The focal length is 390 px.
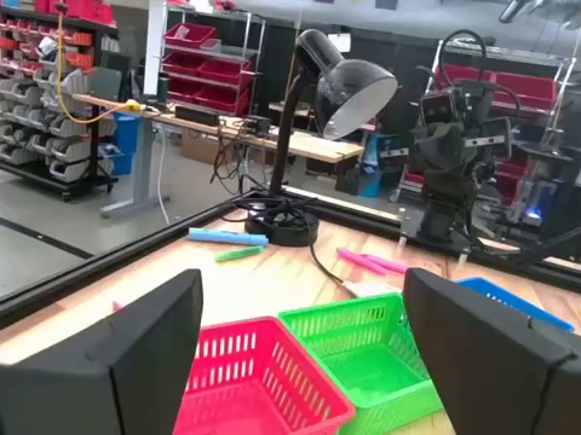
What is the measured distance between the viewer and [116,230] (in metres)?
2.574

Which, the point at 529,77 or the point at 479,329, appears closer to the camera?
the point at 479,329

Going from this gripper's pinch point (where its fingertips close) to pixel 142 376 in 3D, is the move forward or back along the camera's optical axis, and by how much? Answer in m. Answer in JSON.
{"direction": "back", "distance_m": 0.044}

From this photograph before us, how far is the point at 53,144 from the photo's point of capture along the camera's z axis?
2.773 metres

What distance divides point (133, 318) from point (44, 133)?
337.0 centimetres

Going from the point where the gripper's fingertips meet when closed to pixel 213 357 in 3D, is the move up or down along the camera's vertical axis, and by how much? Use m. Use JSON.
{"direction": "down", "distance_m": 0.093}

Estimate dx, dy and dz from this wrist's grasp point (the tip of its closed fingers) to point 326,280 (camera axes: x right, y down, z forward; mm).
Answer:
(44, 68, 435)

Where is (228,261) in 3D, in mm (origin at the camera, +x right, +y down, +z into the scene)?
(-87, 62, 542)

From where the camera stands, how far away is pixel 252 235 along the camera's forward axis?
0.647m

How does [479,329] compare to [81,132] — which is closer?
[479,329]

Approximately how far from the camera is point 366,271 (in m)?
0.602

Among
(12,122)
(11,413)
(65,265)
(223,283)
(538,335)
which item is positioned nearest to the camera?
(11,413)

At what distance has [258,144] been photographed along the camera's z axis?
6.902 feet

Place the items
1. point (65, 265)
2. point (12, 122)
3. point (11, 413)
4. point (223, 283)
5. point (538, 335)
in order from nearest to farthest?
point (11, 413), point (538, 335), point (223, 283), point (65, 265), point (12, 122)

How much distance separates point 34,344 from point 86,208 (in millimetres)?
2822

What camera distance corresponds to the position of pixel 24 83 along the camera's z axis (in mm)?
2754

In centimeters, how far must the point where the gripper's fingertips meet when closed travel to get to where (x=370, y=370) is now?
31.0

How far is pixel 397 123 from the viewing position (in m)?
4.926

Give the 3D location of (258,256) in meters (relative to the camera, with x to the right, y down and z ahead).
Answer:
(-0.048, 0.058, 0.574)

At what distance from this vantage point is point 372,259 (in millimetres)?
638

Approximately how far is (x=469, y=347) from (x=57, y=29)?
10.585 ft

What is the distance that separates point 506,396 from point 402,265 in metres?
0.592

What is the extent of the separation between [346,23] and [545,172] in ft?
9.426

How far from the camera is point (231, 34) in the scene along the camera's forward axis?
5283 mm

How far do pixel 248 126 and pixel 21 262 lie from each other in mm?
1416

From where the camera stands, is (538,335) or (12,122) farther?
(12,122)

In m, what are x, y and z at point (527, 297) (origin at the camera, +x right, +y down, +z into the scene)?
(0.366, 0.125, 0.620)
